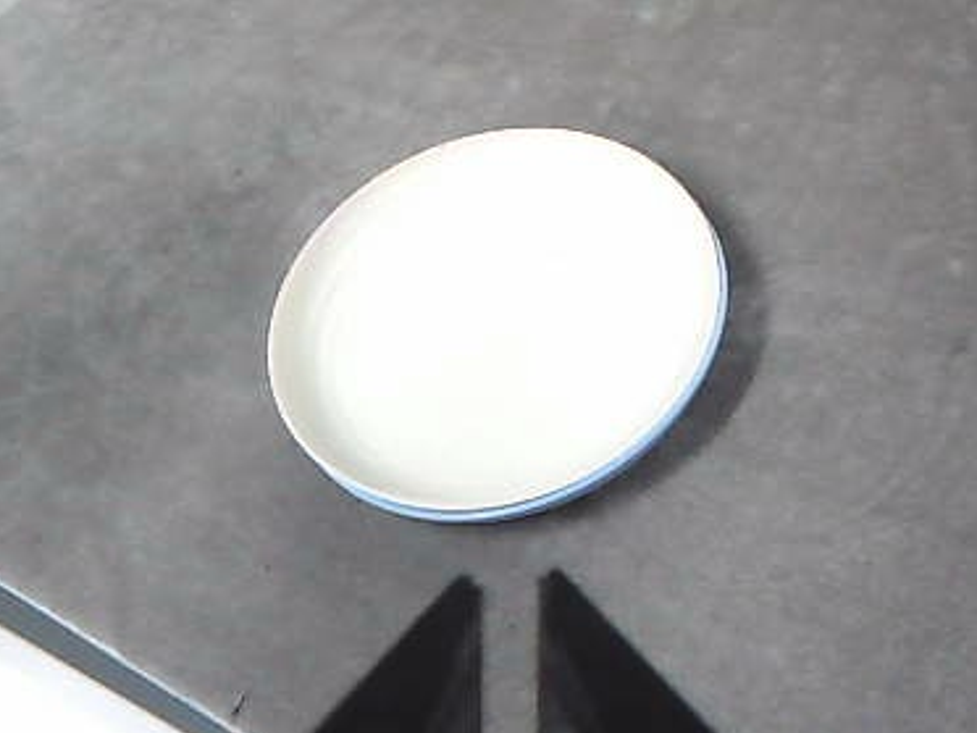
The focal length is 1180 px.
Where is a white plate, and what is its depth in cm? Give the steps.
Pixel: (497, 321)
Endpoints: (339, 480), (655, 165)
Size in pixels = √((655 - 339)² + (480 - 165)²) = 446 px
True size ≈ 19.7 cm
Depth = focal length · true size / size in pixels = 1180 · 19.7 / 446 = 52.1 cm
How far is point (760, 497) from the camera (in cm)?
44.9
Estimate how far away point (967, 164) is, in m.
0.51
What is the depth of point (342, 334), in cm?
55.6
